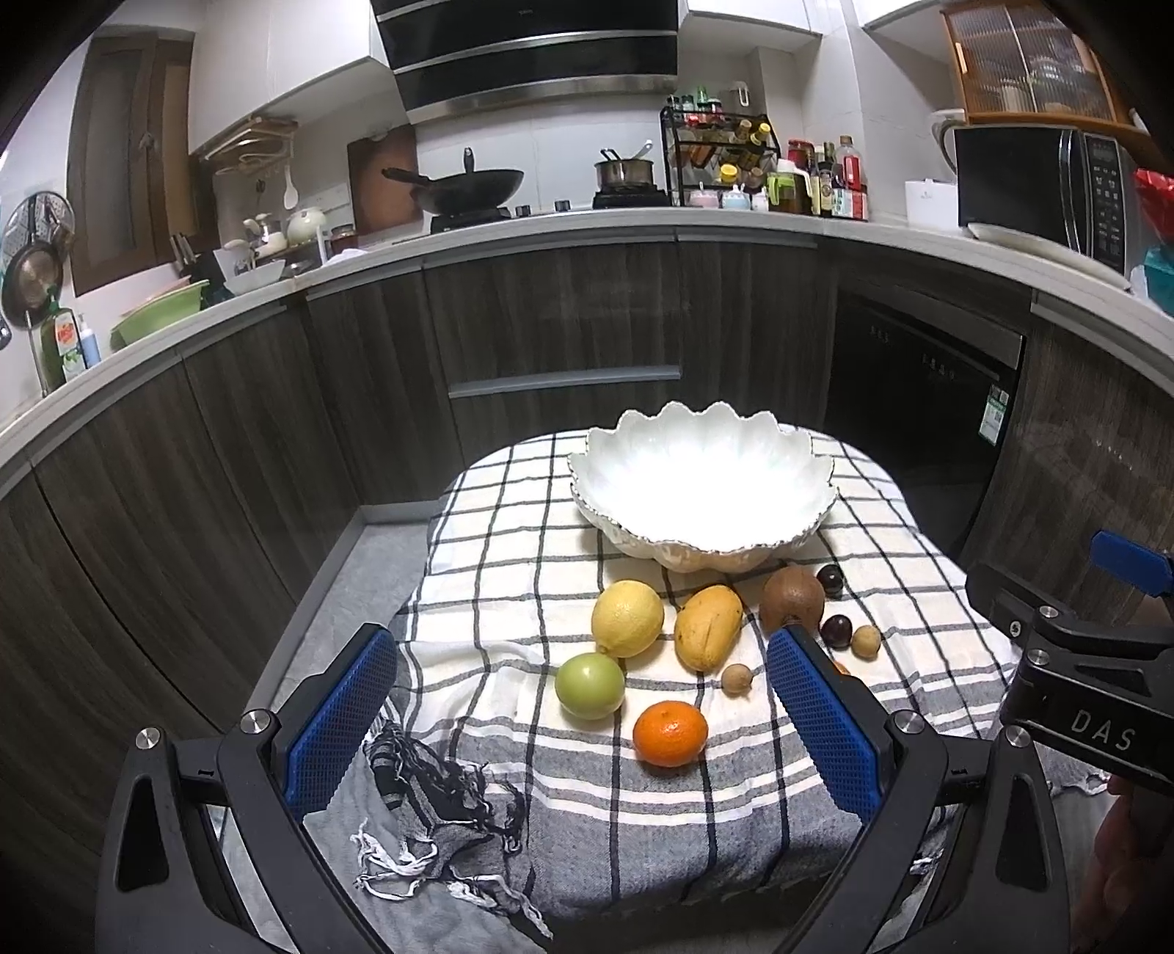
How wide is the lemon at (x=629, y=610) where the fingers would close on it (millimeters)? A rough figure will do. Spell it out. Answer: fifty-five millimetres
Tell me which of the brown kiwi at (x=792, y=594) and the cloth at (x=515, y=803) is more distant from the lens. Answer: the brown kiwi
